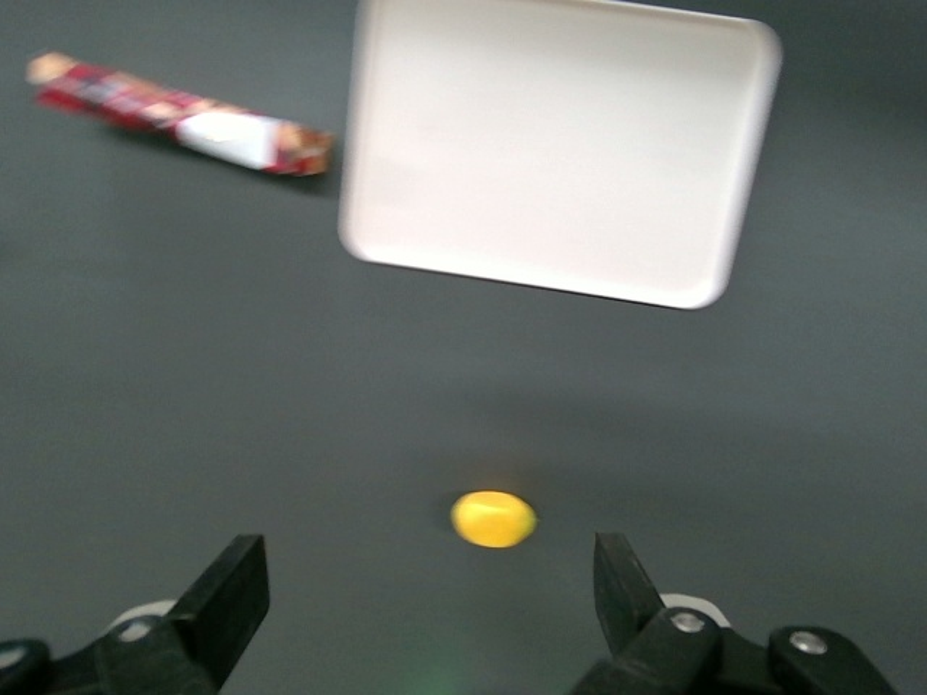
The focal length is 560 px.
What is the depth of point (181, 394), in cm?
62.8
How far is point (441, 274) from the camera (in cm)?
57.7
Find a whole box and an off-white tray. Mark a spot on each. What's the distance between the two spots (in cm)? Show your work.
Whole box: at (174, 116), depth ≈ 51.3 cm
Off-white tray: at (559, 144), depth ≈ 54.1 cm
Offset in the image plane ≈ 35.9 cm
Depth offset = 54.1 - 51.3 = 2.8 cm
Straight-line distance = sqrt(offset in the image plane^2 + depth offset^2) = sqrt(35.9^2 + 2.8^2) = 36.0 cm
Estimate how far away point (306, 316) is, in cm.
59.8
